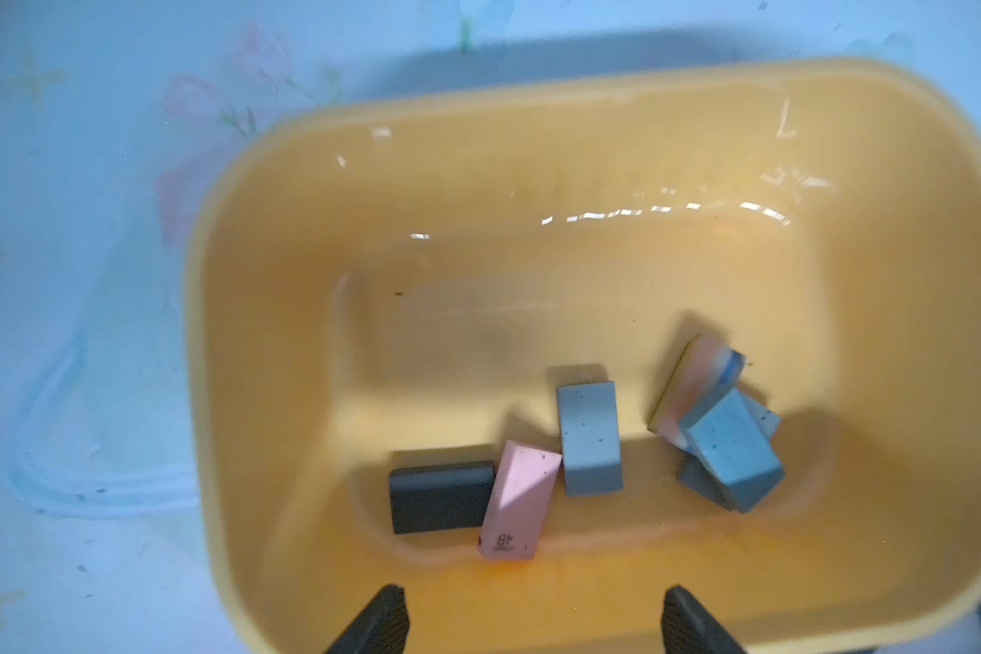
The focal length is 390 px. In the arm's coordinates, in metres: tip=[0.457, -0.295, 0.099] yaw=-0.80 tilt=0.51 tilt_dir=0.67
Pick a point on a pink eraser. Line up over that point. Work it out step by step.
Pink eraser: pixel (522, 480)
Spot straight below the gripper: (531, 501)
Offset right in the picture ≈ -0.004 m
Offset up in the picture ≈ 0.008 m
Picture right, in the arm's axes = (cos(yaw), sin(yaw)) = (cos(-0.80), sin(-0.80)) = (0.697, -0.717)
Picture up, in the arm's axes = (-sin(yaw), cos(yaw)) = (0.717, 0.697)
Move = offset right × picture right + offset up × picture up = -0.004 × (0.697, -0.717) + 0.008 × (0.717, 0.697) = (0.003, 0.008) m
Target = tip + move = (0.457, -0.295) + (0.003, 0.008) = (0.460, -0.287) m
Length of the move = √(0.003² + 0.008²) = 0.009 m
Lined up already (within 0.02 m)? 0.009 < 0.02, so yes
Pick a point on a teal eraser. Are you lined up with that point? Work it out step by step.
Teal eraser: pixel (722, 432)
Spot straight below the gripper: (531, 501)
Offset right in the picture ≈ 0.073 m
Offset up in the picture ≈ 0.027 m
Picture right, in the arm's axes = (cos(yaw), sin(yaw)) = (cos(-0.80), sin(-0.80)) = (0.697, -0.717)
Picture up, in the arm's axes = (-sin(yaw), cos(yaw)) = (0.717, 0.697)
Move = offset right × picture right + offset up × picture up = 0.073 × (0.697, -0.717) + 0.027 × (0.717, 0.697) = (0.070, -0.034) m
Target = tip + move = (0.457, -0.295) + (0.070, -0.034) = (0.527, -0.329) m
Length of the move = √(0.070² + (-0.034)²) = 0.078 m
Lined up (within 0.02 m)? 0.078 ≥ 0.02, so no
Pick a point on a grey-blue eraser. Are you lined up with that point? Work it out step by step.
Grey-blue eraser: pixel (588, 401)
Spot straight below the gripper: (531, 501)
Offset right in the picture ≈ 0.024 m
Offset up in the picture ≈ 0.037 m
Picture right, in the arm's axes = (cos(yaw), sin(yaw)) = (cos(-0.80), sin(-0.80)) = (0.697, -0.717)
Picture up, in the arm's axes = (-sin(yaw), cos(yaw)) = (0.717, 0.697)
Move = offset right × picture right + offset up × picture up = 0.024 × (0.697, -0.717) + 0.037 × (0.717, 0.697) = (0.043, 0.009) m
Target = tip + move = (0.457, -0.295) + (0.043, 0.009) = (0.500, -0.286) m
Length of the move = √(0.043² + 0.009²) = 0.044 m
Lined up (within 0.02 m)? 0.044 ≥ 0.02, so no
